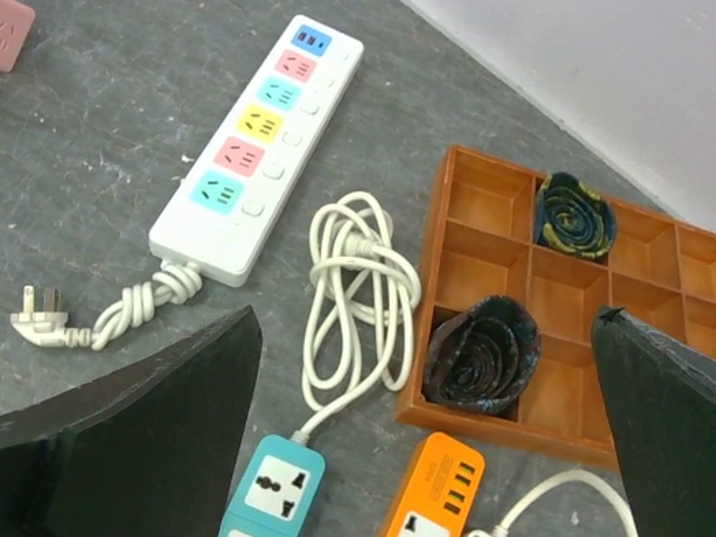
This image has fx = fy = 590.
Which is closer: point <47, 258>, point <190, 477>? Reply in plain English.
The closer one is point <190, 477>.

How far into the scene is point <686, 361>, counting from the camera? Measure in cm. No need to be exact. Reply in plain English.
It's about 10 cm away.

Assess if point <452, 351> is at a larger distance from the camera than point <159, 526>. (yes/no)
yes

